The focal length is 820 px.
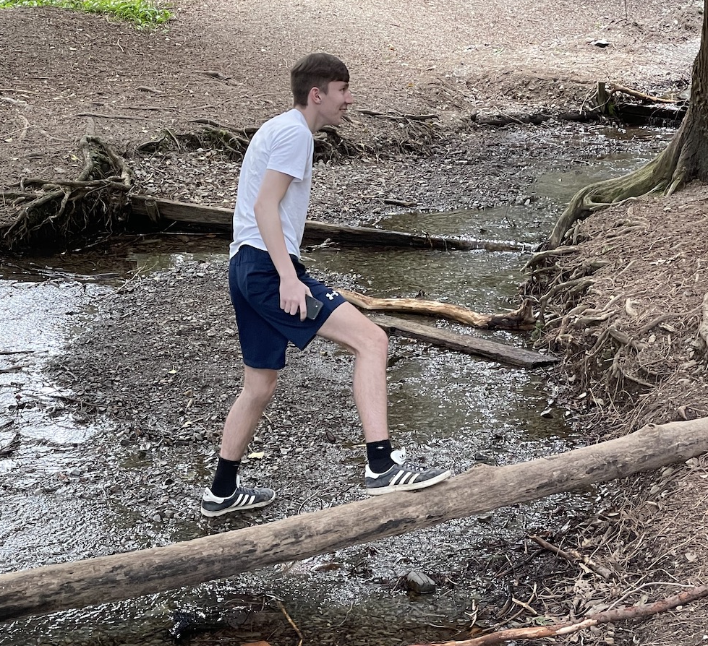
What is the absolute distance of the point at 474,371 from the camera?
6.47m

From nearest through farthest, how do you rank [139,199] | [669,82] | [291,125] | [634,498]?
[291,125], [634,498], [139,199], [669,82]

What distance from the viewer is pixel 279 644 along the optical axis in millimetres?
3689

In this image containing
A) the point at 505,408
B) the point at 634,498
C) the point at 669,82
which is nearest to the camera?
the point at 634,498

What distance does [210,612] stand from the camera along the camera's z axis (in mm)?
3894

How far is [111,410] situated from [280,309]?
103 inches

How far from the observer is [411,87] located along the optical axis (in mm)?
16007

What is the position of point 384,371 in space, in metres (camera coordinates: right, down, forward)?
(0.14, 0.23, 3.84)

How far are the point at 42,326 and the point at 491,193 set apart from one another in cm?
642

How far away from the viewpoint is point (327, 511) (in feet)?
11.8

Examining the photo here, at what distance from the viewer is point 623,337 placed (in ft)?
19.3

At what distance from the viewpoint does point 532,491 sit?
382cm

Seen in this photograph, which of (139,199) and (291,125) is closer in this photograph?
(291,125)

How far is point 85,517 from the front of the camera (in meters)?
4.69

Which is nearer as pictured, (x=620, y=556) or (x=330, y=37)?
(x=620, y=556)

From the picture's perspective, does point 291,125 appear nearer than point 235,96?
Yes

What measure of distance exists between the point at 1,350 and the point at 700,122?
6839 millimetres

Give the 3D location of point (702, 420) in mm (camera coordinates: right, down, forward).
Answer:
(1825, 509, 4292)

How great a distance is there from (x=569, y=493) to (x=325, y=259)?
15.9ft

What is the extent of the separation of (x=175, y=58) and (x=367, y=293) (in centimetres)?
987

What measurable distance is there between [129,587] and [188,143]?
9.48 metres

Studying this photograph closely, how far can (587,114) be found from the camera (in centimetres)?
1560

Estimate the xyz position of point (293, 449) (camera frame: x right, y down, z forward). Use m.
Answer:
(-0.40, 0.83, 5.39)
